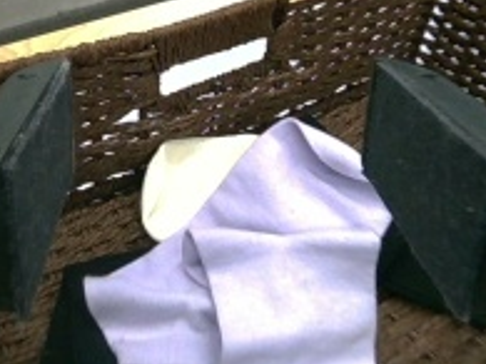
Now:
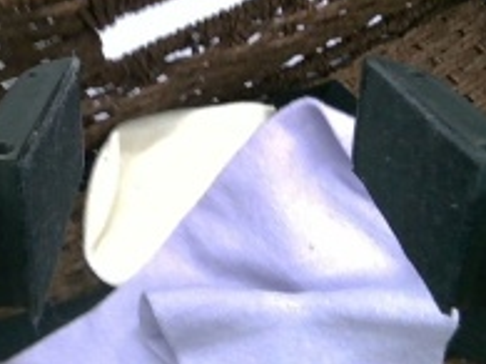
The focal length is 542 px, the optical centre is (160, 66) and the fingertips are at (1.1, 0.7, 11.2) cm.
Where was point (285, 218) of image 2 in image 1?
[275, 193]
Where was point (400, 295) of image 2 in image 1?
[346, 232]
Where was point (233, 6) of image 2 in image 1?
[241, 66]
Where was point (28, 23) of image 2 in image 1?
[122, 63]
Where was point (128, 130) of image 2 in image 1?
[170, 147]
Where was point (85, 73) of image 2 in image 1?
[148, 101]
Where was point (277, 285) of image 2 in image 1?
[270, 231]
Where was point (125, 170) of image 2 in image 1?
[168, 171]
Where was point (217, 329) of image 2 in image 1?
[233, 252]
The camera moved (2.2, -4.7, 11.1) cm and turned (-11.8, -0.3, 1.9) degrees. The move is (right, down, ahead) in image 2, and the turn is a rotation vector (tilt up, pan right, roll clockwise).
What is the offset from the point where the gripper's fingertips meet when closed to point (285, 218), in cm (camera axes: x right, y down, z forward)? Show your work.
Match in image 1: (275, 193)
Lens distortion: small
Corrected for the turn = (275, 193) rotated by (11.8, 0.3, -1.9) degrees = (277, 75)
Shift in y = 75 - 218 = -143 px
Pixels from centre = 75 - 66 = 9 px
Depth = (focal length * move down - pixels from centre * move ahead) / shift = (542 * (-4.7) - 9 * 11.1) / (-143) = (-2547.4 - 99.9) / (-143) = -2647.3 / (-143) = 18.5 cm
Right of the camera = (x - centre x) * depth / focal length = (285 - 160) * 18.5 / 542 = 4.3 cm
Down from the camera = (y - centre y) * depth / focal length = (218 - 66) * 18.5 / 542 = 5.2 cm
Offset = (right, down, depth) - fingertips = (4.3, 5.2, 18.5) - (1.1, 0.7, 11.2) = (3.2, 4.5, 7.3) cm
Between the fingers? no
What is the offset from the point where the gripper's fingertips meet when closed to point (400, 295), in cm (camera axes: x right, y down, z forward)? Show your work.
Match in image 1: (346, 232)
Lens distortion: small
Corrected for the turn = (346, 232) rotated by (11.8, 0.3, -1.9) degrees = (345, 110)
Shift in y = 110 - 295 = -185 px
Pixels from centre = 110 - 66 = 44 px
Depth = (focal length * move down - pixels from centre * move ahead) / shift = (542 * (-4.7) - 44 * 11.1) / (-185) = (-2547.4 - 488.4) / (-185) = -3035.8 / (-185) = 16.4 cm
Right of the camera = (x - centre x) * depth / focal length = (400 - 160) * 16.4 / 542 = 7.3 cm
Down from the camera = (y - centre y) * depth / focal length = (295 - 66) * 16.4 / 542 = 6.9 cm
Offset = (right, down, depth) - fingertips = (7.3, 6.9, 16.4) - (1.1, 0.7, 11.2) = (6.2, 6.2, 5.2) cm
Between the fingers? no
